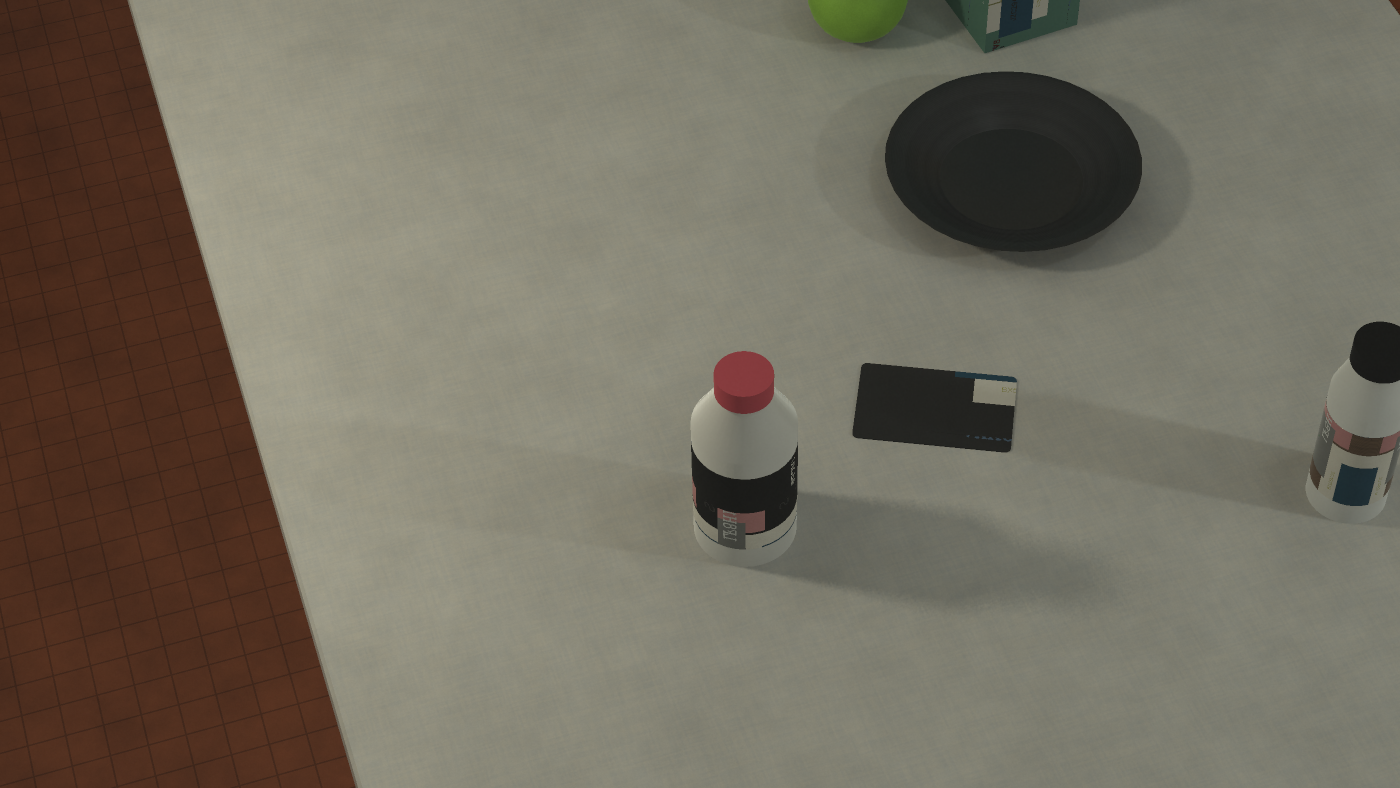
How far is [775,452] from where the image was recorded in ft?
4.467

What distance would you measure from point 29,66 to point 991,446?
5.718 feet

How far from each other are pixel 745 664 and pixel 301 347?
0.329 metres

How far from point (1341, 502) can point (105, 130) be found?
5.777ft

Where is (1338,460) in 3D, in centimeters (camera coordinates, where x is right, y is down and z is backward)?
(32.8, 3.4, -140.3)

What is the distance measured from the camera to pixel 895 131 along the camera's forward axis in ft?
5.266

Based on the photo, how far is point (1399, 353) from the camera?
1.354 meters

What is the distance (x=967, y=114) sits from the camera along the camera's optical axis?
1.627 metres

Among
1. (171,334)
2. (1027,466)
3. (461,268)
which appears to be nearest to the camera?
(1027,466)

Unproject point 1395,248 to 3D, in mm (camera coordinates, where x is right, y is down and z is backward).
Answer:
(399, -83, -1564)

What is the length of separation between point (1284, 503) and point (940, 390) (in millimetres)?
195

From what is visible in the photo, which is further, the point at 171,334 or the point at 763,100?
the point at 171,334

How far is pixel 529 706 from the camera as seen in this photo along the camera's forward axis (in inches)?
53.90

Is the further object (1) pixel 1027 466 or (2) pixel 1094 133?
(2) pixel 1094 133

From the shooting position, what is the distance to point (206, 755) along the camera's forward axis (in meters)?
2.354

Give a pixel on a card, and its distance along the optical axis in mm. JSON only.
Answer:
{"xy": [935, 407], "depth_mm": 1491}

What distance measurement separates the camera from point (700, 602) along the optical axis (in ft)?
4.624

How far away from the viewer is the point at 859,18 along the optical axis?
164.9 cm
